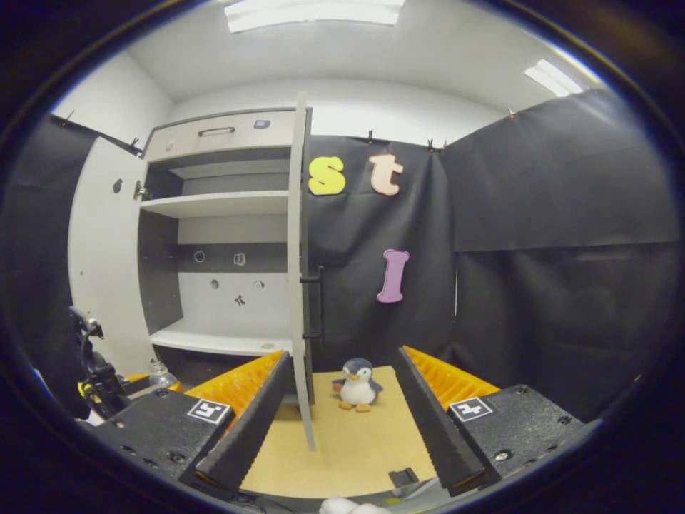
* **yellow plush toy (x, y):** not found
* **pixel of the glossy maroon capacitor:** no glossy maroon capacitor in this image
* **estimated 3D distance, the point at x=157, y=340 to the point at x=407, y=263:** 44.6 inches
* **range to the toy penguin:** 26.8 inches
